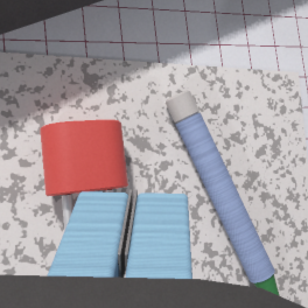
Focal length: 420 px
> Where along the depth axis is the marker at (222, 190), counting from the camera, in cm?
Around 21.2 centimeters.
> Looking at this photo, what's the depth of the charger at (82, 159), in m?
Somewhere near 0.179 meters.
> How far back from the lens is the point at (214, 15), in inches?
9.5 inches.
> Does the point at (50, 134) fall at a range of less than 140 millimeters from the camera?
No.
